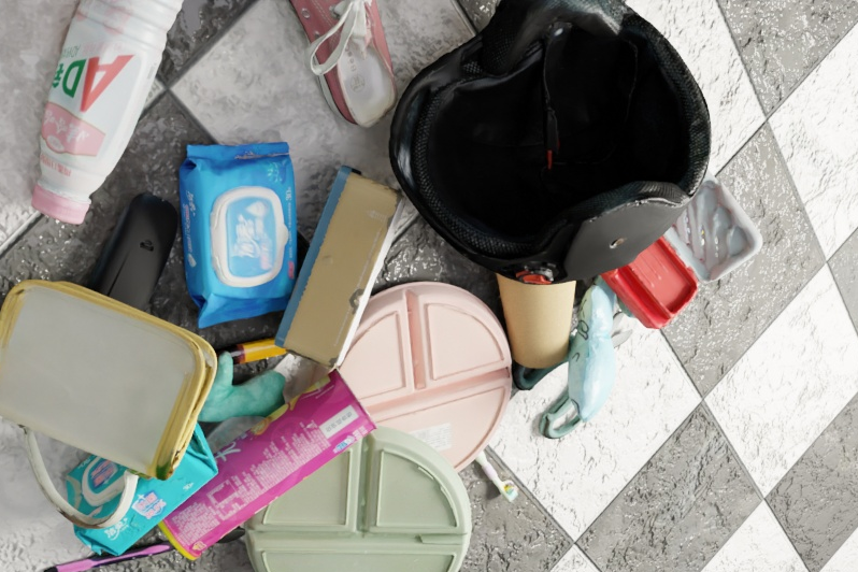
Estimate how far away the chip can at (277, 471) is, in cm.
91.0
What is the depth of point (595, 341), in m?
1.03
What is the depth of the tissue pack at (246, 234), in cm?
84.1
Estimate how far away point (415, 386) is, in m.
0.99
